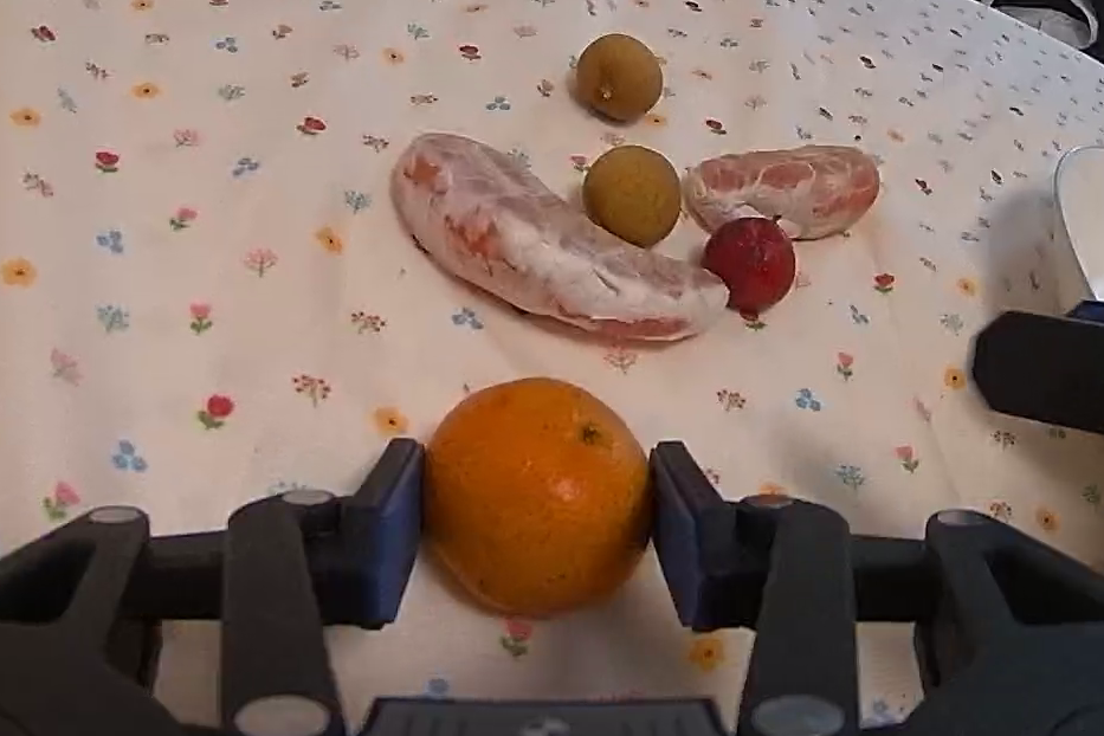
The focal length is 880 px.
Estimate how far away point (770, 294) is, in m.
0.225
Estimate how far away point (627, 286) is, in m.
0.199
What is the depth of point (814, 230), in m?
0.253
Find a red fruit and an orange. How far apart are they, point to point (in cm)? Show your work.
Red fruit: pixel (750, 250), depth: about 22.3 cm
Orange: pixel (540, 507), depth: about 13.1 cm
Offset in the image plane: about 6.7 cm
Depth offset = 22.3 - 13.1 = 9.2 cm
Total distance = sqrt(offset in the image plane^2 + depth offset^2) = sqrt(6.7^2 + 9.2^2) = 11.4 cm
